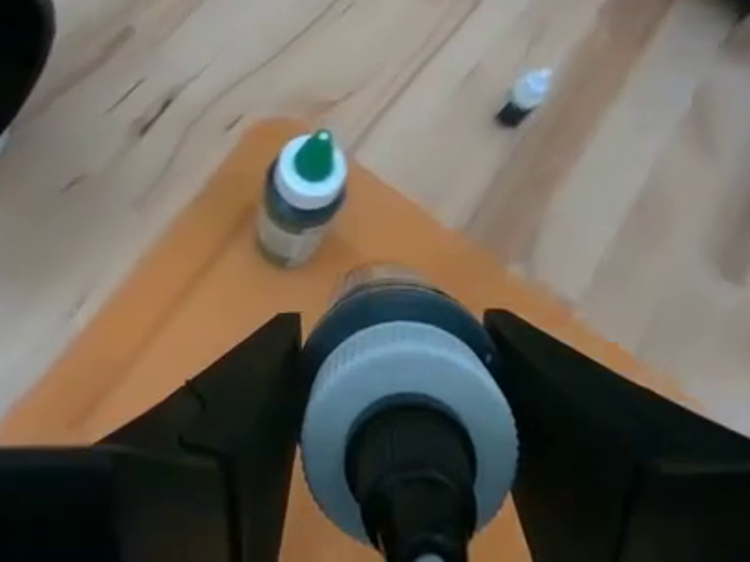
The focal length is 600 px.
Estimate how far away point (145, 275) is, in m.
0.303
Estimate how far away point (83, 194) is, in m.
0.310
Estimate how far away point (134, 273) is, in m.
0.303
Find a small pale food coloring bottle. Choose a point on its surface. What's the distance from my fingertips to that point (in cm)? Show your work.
Where the fingertips would meet: at (399, 342), depth ≈ 11.0 cm
Small pale food coloring bottle: at (408, 398), depth ≈ 7.6 cm
Forward = object depth − fingertip depth = 7.6 − 11.0 = -3.4 cm
Right of the fingertips ≈ -0.2 cm
Down from the fingertips ≈ 0.1 cm
Straight-line distance = √(forward² + right² + down²) = √((-3.4)² + (-0.2)² + 0.1²) = 3.4 cm
